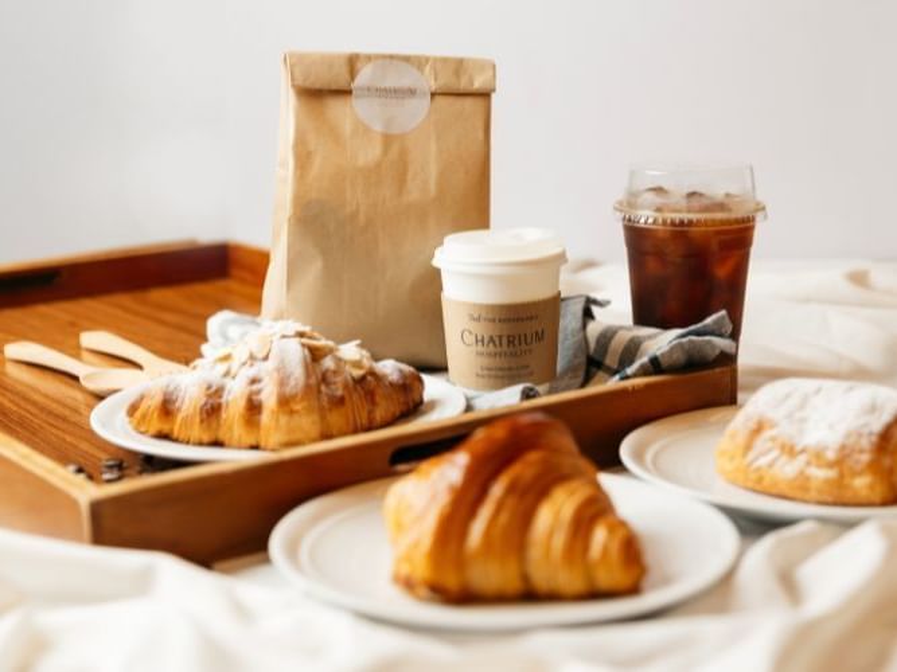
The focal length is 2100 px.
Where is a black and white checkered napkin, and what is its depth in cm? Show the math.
Pixel: (616, 352)
Edges: (468, 395), (729, 328)
Span in pixels = sqrt((729 - 468)^2 + (395 - 328)^2) = 269 px
Physical span ≈ 18.1 cm
Distance = focal length * physical span / span in pixels = 2100 * 18.1 / 269 = 141.3 cm
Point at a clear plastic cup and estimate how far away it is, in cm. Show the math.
Pixel: (689, 242)
Edges: (678, 325), (698, 168)
Span in pixels = sqrt((698 - 678)^2 + (325 - 168)^2) = 158 px
Physical span ≈ 10.7 cm
Distance = focal length * physical span / span in pixels = 2100 * 10.7 / 158 = 142.2 cm
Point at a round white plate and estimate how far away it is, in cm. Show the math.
Pixel: (365, 583)
Edges: (272, 559), (736, 555)
Span in pixels = sqrt((736 - 272)^2 + (559 - 555)^2) = 464 px
Physical span ≈ 24.5 cm
Distance = focal length * physical span / span in pixels = 2100 * 24.5 / 464 = 110.9 cm
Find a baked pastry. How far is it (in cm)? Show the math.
Pixel: (276, 391)
Edges: (128, 407), (421, 381)
Span in pixels = sqrt((421 - 128)^2 + (407 - 381)^2) = 294 px
Physical span ≈ 17.9 cm
Distance = focal length * physical span / span in pixels = 2100 * 17.9 / 294 = 127.9 cm
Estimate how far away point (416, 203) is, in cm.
147.7
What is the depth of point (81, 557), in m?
1.101
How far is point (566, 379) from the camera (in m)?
1.431
